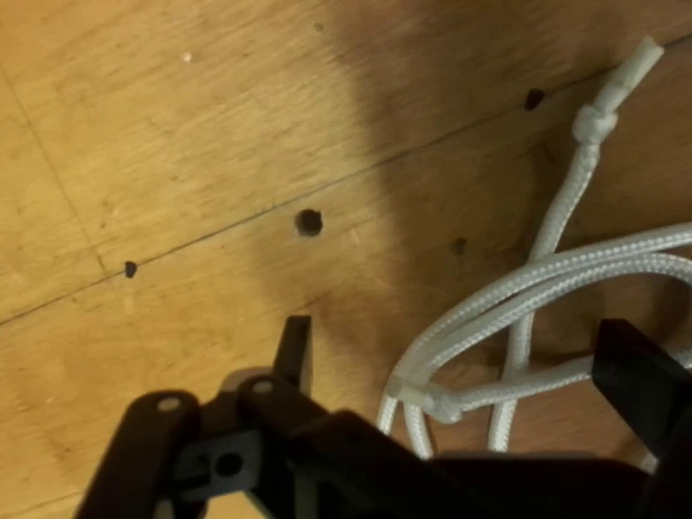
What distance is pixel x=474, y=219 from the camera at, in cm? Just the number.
16.3

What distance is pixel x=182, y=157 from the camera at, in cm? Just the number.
17.9

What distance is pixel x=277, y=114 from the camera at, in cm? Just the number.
16.9

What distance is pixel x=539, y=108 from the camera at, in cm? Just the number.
15.2

